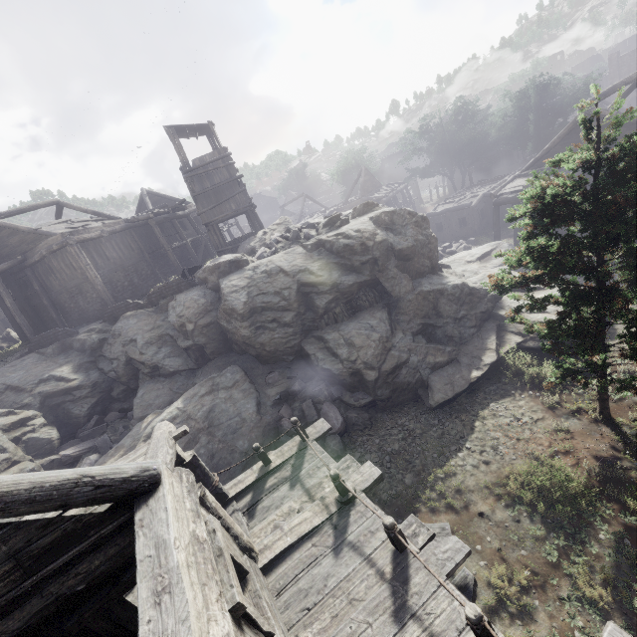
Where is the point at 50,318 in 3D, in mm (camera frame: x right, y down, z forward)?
(-19449, -36, 23094)

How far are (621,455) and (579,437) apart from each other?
908 millimetres

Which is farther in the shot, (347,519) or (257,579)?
(347,519)

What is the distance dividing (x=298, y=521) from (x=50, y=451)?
595 inches

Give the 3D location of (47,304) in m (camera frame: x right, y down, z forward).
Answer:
(-18.93, -1.01, 22.23)

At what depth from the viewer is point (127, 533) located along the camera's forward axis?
13.6 ft

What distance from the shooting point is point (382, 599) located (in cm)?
474

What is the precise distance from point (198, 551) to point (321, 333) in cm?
1023

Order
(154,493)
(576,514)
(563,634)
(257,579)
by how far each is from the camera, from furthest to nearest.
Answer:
(576,514), (563,634), (257,579), (154,493)

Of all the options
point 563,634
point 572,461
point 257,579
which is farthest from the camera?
point 572,461

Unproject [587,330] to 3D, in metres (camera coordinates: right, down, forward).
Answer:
(6.07, 0.28, 7.18)

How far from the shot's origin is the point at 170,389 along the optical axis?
15570mm

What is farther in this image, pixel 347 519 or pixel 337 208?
pixel 337 208

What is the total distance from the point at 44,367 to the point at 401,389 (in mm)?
18916

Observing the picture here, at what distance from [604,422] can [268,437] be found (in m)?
10.7

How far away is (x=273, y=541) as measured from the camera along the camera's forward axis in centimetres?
609

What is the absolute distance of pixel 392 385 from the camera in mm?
12180

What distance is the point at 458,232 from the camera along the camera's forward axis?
1174 inches

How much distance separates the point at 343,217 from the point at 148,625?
15.9 meters

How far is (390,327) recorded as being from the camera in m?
13.1

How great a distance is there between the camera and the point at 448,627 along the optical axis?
423 cm

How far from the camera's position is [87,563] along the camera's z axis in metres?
3.96
